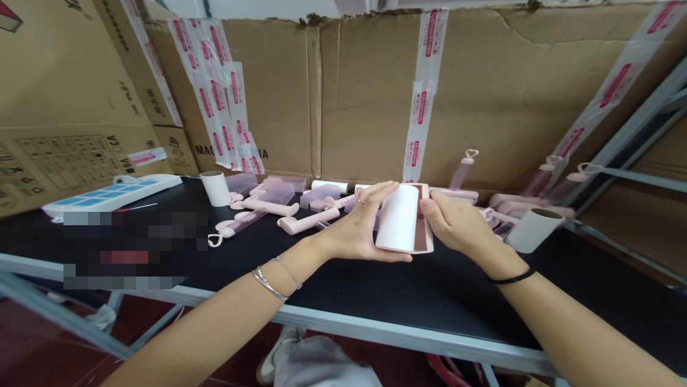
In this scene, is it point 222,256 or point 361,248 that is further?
point 222,256

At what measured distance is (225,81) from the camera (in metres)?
0.437

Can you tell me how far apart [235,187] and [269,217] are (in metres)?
0.215

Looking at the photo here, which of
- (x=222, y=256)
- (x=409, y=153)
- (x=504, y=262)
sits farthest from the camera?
(x=409, y=153)

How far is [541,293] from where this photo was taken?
0.643 feet

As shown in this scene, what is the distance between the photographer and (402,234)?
0.226 meters

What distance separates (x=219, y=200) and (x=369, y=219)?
36.7cm

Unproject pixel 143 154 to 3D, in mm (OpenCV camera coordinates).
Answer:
(-558, -143, 529)

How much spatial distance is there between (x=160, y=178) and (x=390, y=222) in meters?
0.634

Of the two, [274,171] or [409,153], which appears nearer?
[409,153]

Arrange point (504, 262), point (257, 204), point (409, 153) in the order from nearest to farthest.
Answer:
point (504, 262), point (257, 204), point (409, 153)

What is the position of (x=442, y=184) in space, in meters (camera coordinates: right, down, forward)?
(0.259, -0.033, 0.511)

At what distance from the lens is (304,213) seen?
43.3cm

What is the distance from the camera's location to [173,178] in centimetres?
53.0

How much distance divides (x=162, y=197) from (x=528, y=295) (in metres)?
0.711

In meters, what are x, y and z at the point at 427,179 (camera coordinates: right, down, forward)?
(0.223, -0.048, 0.513)

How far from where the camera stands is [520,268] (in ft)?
0.698

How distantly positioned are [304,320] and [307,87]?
0.541 metres

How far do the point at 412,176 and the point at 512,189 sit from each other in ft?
0.843

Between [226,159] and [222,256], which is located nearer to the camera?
[222,256]

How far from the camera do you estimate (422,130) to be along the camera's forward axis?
45.0 cm

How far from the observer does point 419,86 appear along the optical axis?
39.9 centimetres

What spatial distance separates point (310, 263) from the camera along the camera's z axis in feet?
0.755
